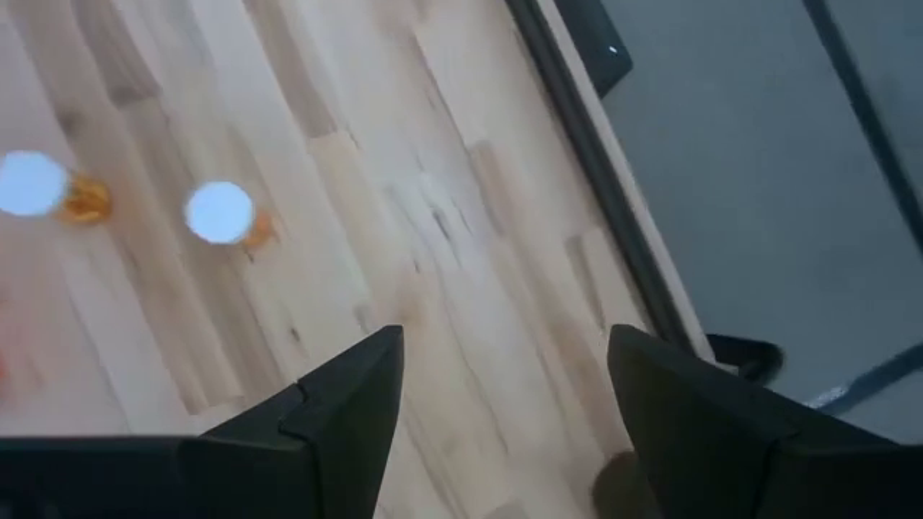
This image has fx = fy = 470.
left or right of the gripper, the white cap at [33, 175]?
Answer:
That's left.
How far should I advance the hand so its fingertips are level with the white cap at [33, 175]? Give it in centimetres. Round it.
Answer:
It's 22 cm.
